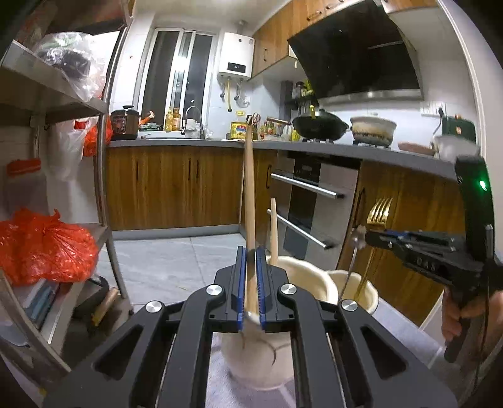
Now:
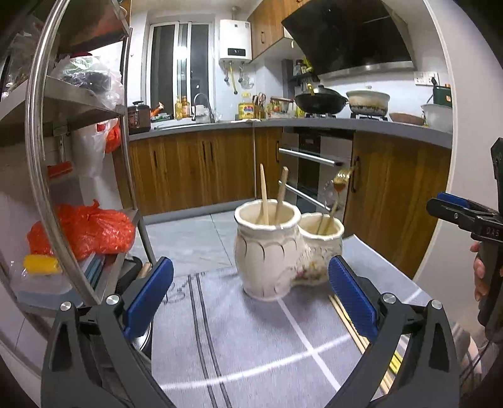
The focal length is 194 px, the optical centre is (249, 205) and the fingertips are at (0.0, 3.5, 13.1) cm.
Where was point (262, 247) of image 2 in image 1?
[273, 349]
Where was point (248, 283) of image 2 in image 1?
[242, 373]
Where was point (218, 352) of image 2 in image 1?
out of view
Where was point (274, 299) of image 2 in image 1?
[276, 388]
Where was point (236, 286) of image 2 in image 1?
[218, 364]
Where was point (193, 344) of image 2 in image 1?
out of view
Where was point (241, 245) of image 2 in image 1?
[237, 337]
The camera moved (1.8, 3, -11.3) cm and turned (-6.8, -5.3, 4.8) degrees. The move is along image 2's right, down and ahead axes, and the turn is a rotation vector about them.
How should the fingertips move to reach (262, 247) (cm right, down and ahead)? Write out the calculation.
Same point in image 1: (273, 349)
Lens distortion: too large to triangulate
Depth ~ 22.2 cm
Right of the camera = (x - centre x) * depth / focal length = (262 - 249) * 22.2 / 194 = 1.5 cm
Down from the camera = (y - centre y) * depth / focal length = (247 - 205) * 22.2 / 194 = 4.8 cm
From the fingertips = (right, down, depth) - fingertips = (1.5, 4.8, 22.2) - (0.0, 3.5, 13.1) = (1.5, 1.3, 9.1) cm
Is that point where the fingertips would close? no
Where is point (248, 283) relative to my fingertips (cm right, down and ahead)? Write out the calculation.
Same point in image 1: (242, 373)
Lens distortion: too large to triangulate
Depth ~ 25.4 cm
Right of the camera ~ -0.1 cm
Down from the camera ~ 10.8 cm
From the fingertips = (right, down, depth) - fingertips = (-0.1, 10.8, 25.4) - (0.0, 3.5, 13.1) = (-0.1, 7.3, 12.3) cm
Is that point where the fingertips would close? no
